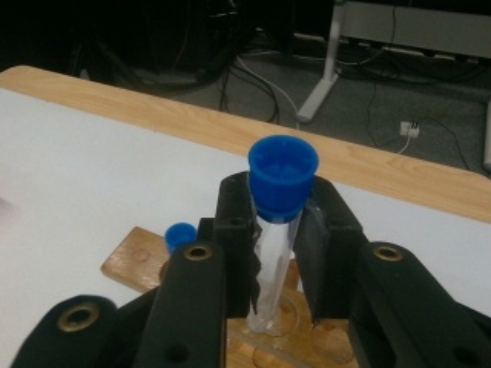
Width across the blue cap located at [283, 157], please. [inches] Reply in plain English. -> The real-world width of the blue cap located at [283, 157] is close to 0.6 in.
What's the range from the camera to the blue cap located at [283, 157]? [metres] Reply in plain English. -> The camera is separated from the blue cap located at [283, 157] by 0.079 m.
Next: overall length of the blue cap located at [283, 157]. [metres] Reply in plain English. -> Lengthwise, the blue cap located at [283, 157] comes in at around 0.021 m.
